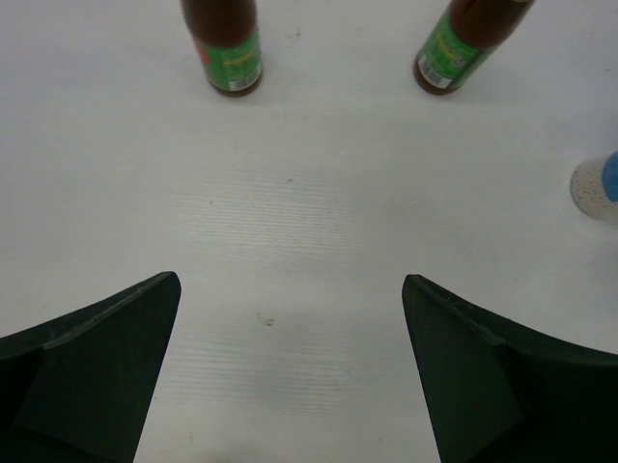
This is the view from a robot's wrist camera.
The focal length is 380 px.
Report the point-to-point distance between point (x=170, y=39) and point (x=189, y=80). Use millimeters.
Going straight from point (x=170, y=39) to point (x=189, y=80) covers 45 millimetres.
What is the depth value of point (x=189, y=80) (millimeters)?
Point (x=189, y=80) lies at roughly 348 millimetres from the camera.
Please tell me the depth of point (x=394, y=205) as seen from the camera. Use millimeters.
The distance between the lens and point (x=394, y=205) is 348 millimetres.
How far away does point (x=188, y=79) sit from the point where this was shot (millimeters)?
Point (x=188, y=79) is at a depth of 348 millimetres.
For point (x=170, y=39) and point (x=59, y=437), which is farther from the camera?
Between point (x=170, y=39) and point (x=59, y=437), the one lying at greater depth is point (x=170, y=39).
